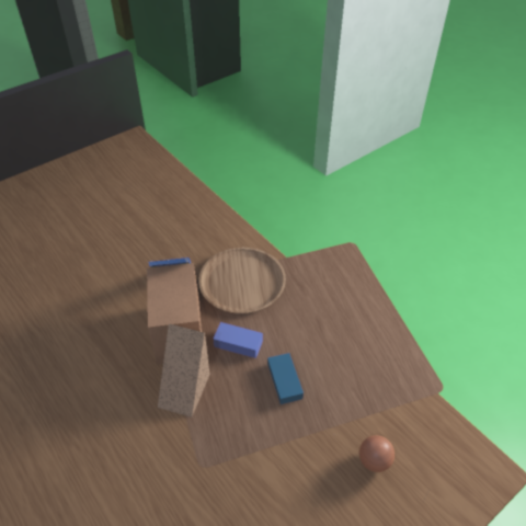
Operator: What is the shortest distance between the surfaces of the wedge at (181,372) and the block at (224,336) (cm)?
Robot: 4.5
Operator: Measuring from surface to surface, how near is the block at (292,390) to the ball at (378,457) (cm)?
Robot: 9.9
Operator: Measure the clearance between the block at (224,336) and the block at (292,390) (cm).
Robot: 1.9
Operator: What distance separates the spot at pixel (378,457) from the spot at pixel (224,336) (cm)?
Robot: 26.8
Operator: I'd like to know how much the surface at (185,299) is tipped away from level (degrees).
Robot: 0
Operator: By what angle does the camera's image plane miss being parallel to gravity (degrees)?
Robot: 47
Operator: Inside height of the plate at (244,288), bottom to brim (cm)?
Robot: 0.8
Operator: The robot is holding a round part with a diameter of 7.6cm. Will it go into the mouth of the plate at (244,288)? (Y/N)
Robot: Y
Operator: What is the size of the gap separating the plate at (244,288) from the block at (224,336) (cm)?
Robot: 2.9
